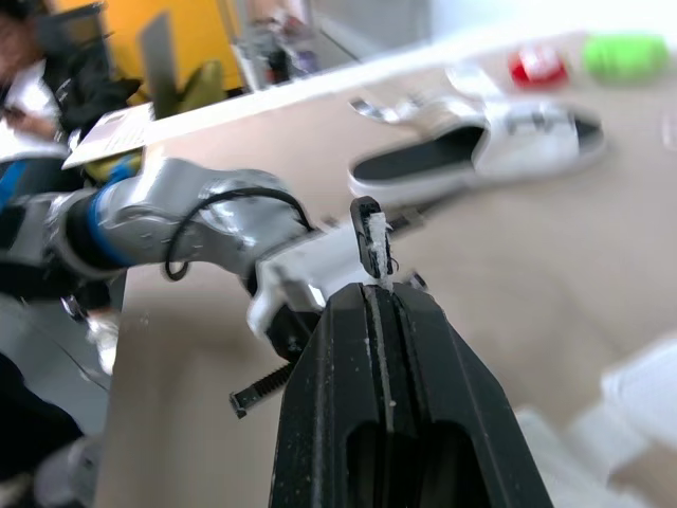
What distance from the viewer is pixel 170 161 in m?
0.273

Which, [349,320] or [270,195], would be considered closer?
[349,320]

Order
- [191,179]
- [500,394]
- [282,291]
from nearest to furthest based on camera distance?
[500,394] → [282,291] → [191,179]

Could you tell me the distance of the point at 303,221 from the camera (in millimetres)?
249

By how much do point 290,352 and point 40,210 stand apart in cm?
24.2

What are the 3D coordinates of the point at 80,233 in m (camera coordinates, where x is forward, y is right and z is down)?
(0.281, -0.177, -0.015)

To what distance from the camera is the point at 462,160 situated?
0.386 meters

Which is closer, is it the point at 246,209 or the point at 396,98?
the point at 246,209

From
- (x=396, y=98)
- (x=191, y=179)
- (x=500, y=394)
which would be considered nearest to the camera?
(x=500, y=394)

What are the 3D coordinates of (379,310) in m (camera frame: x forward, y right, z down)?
(0.077, 0.007, 0.010)

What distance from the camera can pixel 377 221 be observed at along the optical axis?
112mm

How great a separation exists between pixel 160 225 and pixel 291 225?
0.083m

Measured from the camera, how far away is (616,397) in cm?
22.1

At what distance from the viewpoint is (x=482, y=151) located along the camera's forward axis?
36.8cm

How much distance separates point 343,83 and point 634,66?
40.4cm

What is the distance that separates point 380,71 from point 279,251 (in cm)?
57.2

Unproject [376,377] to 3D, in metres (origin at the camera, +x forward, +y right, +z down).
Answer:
(0.063, 0.006, 0.019)

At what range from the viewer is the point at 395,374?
0.064 metres

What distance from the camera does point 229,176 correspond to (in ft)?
0.863

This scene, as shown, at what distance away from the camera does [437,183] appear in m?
0.382

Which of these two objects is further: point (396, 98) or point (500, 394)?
point (396, 98)

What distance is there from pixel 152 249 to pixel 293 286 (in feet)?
0.431

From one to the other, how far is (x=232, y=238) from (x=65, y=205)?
0.148 m
